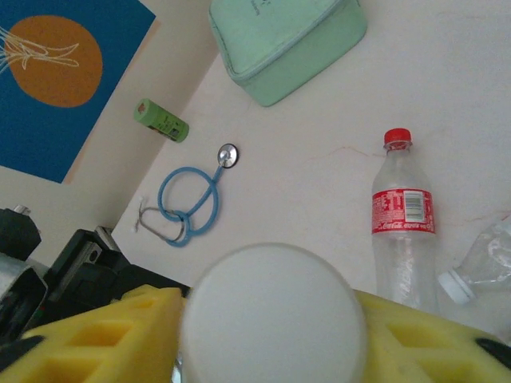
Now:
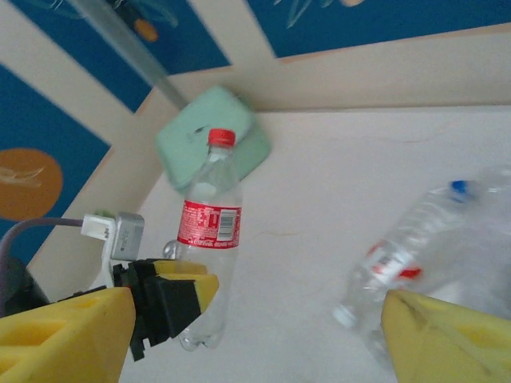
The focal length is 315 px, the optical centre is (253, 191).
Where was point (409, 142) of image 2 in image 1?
out of view
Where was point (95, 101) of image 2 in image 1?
out of view
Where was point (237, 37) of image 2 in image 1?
out of view
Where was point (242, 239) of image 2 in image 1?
[316, 153]
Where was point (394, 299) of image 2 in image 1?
on the gripper
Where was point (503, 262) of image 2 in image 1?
out of view
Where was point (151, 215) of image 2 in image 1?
[204, 108]
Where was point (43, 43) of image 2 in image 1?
out of view
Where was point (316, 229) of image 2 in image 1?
[424, 154]
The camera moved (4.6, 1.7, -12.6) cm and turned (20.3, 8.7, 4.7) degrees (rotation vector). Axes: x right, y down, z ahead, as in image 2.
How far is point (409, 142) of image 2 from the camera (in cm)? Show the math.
Match in image 1: out of view, so can't triangulate
Depth ≈ 53.3 cm
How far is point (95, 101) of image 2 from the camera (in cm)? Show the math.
Match in image 1: out of view, so can't triangulate
Depth ≈ 77.1 cm
